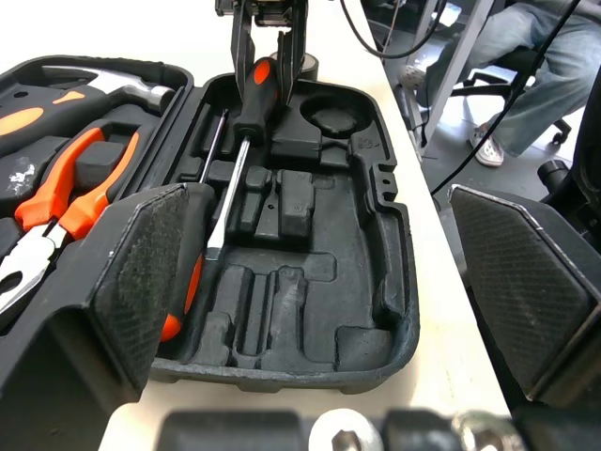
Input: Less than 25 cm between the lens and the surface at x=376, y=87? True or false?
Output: false
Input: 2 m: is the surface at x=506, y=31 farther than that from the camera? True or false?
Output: false
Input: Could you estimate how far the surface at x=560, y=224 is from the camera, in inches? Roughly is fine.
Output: Roughly 3 in from the viewpoint.
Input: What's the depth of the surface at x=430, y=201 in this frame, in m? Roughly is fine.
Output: Close to 0.30 m.
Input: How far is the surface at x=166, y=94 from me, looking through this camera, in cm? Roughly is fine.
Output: I'd say 28 cm.
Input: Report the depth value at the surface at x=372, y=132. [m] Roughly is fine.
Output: Approximately 0.27 m.
